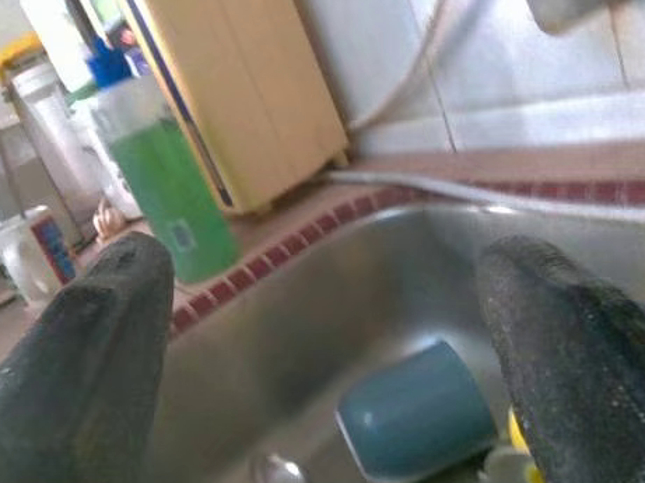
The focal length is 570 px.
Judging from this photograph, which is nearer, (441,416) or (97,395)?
(97,395)

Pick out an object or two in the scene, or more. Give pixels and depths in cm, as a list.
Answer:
- tan box [224,49]: 50.2 cm

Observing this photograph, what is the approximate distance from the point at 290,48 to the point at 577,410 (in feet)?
1.72

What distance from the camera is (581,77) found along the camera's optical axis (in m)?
0.41

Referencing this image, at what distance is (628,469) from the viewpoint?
6.5 cm

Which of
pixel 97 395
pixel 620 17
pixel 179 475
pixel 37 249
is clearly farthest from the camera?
pixel 37 249

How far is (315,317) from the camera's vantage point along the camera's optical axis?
0.49 meters

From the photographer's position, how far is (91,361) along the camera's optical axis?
6.3 cm

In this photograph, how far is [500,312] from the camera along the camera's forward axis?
0.10 metres

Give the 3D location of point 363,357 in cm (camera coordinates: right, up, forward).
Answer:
(3.5, -10.3, 50.2)

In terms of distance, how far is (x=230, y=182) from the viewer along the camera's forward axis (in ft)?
1.69

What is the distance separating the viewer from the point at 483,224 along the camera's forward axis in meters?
0.42

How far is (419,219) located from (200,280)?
190 millimetres

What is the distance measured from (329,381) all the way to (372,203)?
0.16 meters

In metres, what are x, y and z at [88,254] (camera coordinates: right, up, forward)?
(-0.309, -0.017, 0.722)

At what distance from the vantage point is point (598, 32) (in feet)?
1.25

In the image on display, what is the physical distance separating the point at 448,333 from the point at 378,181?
5.88 inches

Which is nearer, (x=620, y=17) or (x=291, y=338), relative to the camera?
(x=620, y=17)
